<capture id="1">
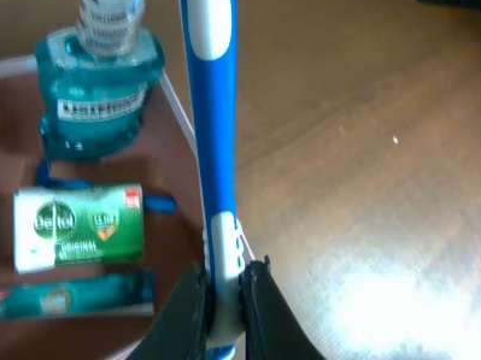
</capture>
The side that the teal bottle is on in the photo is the left.
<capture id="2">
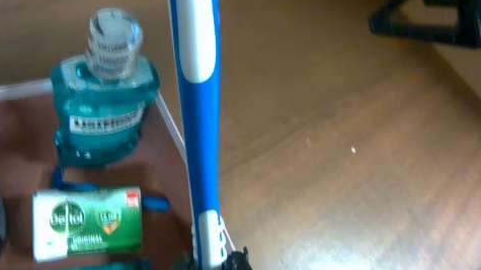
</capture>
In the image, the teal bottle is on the left.
